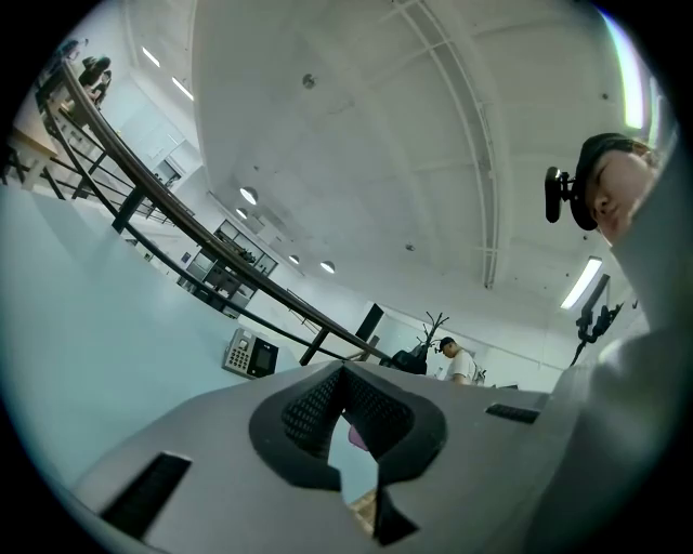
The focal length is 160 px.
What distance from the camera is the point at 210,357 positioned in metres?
0.345

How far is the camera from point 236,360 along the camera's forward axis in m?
0.362

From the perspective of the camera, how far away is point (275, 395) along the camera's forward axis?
0.062m

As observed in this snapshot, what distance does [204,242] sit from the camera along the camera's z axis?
60.1cm

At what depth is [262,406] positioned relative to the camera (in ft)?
0.177

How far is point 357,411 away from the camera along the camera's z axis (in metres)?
0.086

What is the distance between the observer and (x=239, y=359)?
0.371 meters

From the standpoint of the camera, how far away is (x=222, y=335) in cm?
48.5

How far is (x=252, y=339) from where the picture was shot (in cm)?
43.6
